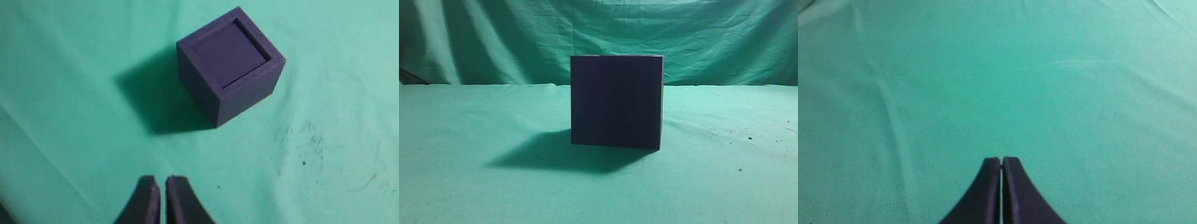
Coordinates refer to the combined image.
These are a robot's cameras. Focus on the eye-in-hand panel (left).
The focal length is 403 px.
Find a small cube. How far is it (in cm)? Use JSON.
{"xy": [231, 53], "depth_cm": 42.5}
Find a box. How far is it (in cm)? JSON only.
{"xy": [242, 91], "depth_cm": 41.7}
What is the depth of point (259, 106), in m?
0.480
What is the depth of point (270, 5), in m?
0.542
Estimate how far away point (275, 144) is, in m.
0.457
